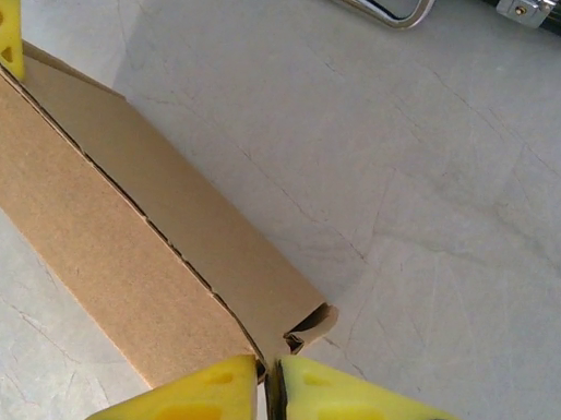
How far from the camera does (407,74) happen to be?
10.96 inches

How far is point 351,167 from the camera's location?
0.27 m

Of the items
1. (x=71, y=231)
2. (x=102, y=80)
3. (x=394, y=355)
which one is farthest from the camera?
(x=102, y=80)

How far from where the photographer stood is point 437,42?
0.918 feet

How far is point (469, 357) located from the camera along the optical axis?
24.3cm

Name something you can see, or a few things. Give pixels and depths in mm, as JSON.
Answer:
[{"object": "box", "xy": [81, 227], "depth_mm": 139}]

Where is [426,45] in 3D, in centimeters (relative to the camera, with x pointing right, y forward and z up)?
(9.3, 28.0, 10.6)

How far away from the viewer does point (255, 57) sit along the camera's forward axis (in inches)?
11.67

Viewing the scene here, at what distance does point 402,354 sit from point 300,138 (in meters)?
0.15

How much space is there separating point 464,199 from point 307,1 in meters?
0.17

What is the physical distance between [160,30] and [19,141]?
199mm

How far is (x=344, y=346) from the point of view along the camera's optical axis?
0.25 m

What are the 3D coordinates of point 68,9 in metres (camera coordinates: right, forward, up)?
(-0.166, 0.327, 0.157)

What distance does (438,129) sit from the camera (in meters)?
0.27

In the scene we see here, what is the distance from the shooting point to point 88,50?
12.50 inches

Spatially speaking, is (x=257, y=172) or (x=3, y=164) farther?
(x=257, y=172)

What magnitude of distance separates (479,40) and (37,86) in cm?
25.4

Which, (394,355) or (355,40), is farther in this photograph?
(355,40)
